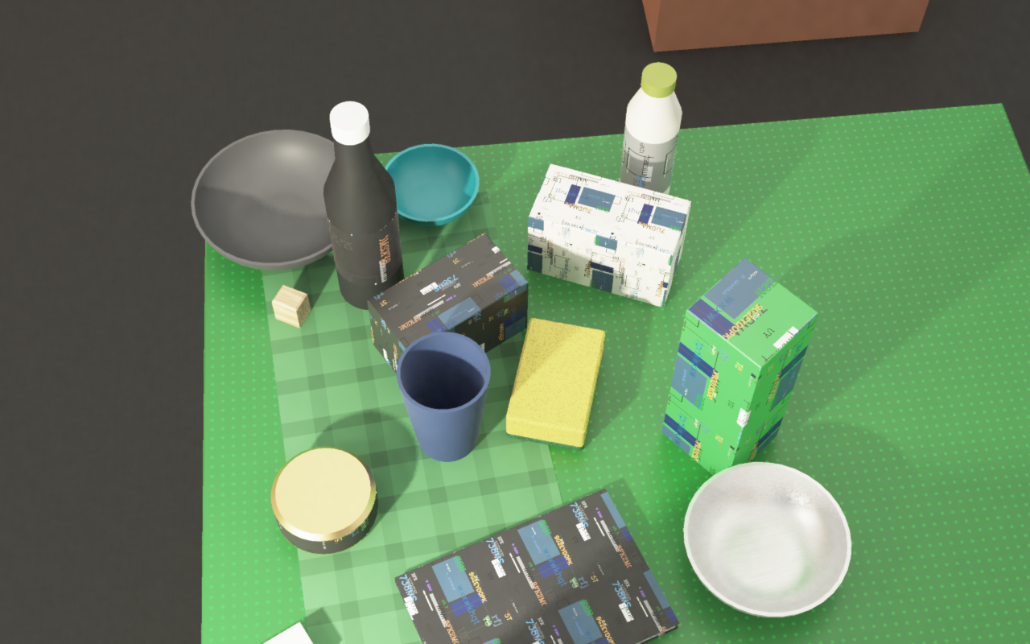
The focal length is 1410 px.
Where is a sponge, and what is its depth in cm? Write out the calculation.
Location: (555, 384)
Opposite edges: (542, 443), (566, 325)
Size in the image = √((566 − 542)² + (443 − 325)²) = 120 px
Real size ≈ 10.8 cm
Depth = focal length × real size ÷ size in the image = 1410 × 10.8 ÷ 120 = 126.9 cm
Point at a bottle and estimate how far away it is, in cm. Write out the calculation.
Location: (652, 131)
Opposite edges: (625, 122), (679, 131)
Size in the image = √((679 − 625)² + (131 − 122)²) = 55 px
Real size ≈ 4.8 cm
Depth = focal length × real size ÷ size in the image = 1410 × 4.8 ÷ 55 = 123.1 cm
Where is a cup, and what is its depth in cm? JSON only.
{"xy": [444, 385], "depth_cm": 119.5}
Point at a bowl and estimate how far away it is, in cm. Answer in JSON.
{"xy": [266, 200], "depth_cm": 134.2}
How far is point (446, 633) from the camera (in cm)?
110.4
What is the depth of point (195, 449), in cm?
197.3
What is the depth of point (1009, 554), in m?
1.16
